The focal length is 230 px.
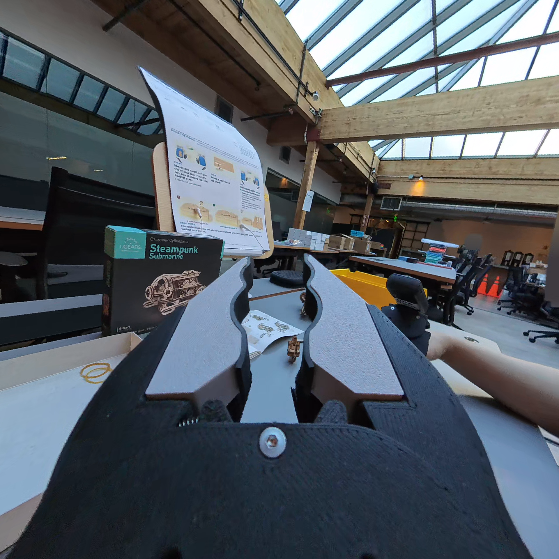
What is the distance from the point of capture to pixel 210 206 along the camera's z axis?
53.8 cm

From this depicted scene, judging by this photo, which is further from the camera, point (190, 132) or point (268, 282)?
point (268, 282)

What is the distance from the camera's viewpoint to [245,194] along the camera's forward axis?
629mm

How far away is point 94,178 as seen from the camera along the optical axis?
3.325m

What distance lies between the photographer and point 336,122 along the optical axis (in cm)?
446.7

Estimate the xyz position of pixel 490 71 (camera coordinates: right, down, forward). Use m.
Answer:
(3.625, -3.570, 4.025)

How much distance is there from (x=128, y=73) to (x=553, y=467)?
4831 millimetres

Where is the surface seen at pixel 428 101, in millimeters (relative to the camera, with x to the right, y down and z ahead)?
(2321, -2770, 3648)

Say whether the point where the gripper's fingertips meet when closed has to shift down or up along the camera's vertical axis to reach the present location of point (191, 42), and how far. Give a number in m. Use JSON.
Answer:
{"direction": "up", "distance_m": 3.484}

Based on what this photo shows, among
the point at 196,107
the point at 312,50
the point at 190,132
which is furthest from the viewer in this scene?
the point at 312,50

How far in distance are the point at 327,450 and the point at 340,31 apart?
18.704 feet

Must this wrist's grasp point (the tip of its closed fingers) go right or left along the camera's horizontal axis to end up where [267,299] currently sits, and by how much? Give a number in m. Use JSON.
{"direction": "left", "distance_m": 0.034}

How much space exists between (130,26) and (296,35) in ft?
7.787

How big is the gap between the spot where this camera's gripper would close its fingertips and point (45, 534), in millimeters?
133

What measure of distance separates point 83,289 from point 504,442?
141.0 centimetres

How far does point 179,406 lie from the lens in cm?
6.1

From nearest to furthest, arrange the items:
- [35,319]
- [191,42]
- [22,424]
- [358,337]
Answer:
[358,337] → [22,424] → [35,319] → [191,42]

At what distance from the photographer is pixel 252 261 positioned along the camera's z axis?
5.37 inches

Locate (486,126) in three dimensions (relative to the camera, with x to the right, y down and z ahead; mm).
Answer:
(2921, -2156, 3312)

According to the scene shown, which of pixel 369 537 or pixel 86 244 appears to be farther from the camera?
pixel 86 244

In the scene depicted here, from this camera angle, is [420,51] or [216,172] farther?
[420,51]

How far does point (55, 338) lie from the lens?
0.350 metres

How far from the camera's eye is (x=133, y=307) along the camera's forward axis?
0.366 m

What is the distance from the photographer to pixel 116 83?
3.128m

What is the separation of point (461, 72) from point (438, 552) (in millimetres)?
6548

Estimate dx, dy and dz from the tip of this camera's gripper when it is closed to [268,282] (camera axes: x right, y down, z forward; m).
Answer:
(-0.041, 0.027, 0.750)
